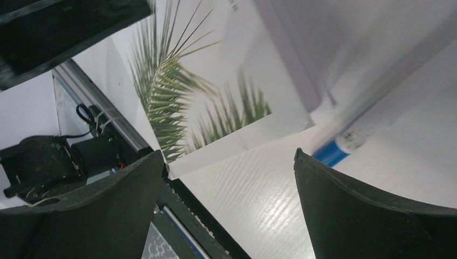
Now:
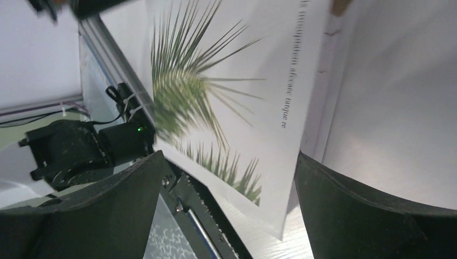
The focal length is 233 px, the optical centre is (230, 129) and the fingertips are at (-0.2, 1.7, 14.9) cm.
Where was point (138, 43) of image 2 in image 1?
[101, 67]
